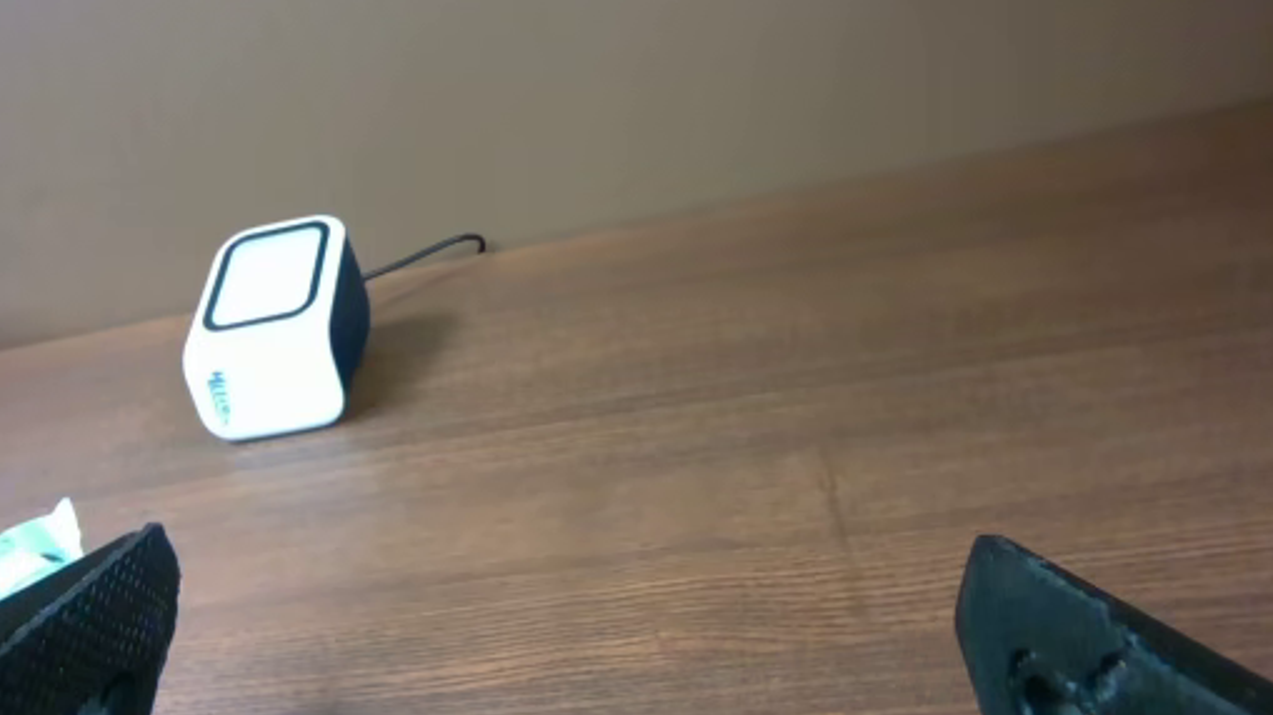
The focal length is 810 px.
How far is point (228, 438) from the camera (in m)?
0.473
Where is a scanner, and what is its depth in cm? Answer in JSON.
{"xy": [276, 328], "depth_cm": 45.5}
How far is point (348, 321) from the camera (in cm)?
49.6
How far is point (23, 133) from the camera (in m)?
0.605
